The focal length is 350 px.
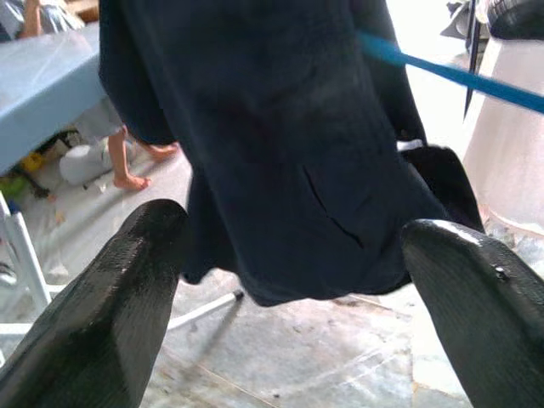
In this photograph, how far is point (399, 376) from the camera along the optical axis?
77.7 centimetres

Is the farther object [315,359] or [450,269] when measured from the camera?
[315,359]

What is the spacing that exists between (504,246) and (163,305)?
3.10 inches

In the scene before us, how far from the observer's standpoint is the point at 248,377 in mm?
851

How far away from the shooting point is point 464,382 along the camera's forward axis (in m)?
0.075

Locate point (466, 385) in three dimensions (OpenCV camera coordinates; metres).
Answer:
(0.042, 0.040, 0.075)

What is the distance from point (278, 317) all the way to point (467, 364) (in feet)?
2.995

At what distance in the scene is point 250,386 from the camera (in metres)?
0.838

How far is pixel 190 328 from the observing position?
0.983 metres

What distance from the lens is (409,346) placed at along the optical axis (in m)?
0.815

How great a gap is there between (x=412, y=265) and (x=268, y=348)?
87.1cm

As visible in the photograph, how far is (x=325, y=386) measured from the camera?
801mm

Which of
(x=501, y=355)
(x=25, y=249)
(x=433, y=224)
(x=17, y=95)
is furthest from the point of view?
(x=25, y=249)

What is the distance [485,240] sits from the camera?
77 millimetres

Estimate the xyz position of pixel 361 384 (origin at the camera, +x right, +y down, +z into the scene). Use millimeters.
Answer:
(197, 418, 784)

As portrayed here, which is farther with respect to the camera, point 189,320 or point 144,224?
point 189,320

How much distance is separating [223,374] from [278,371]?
0.472 feet
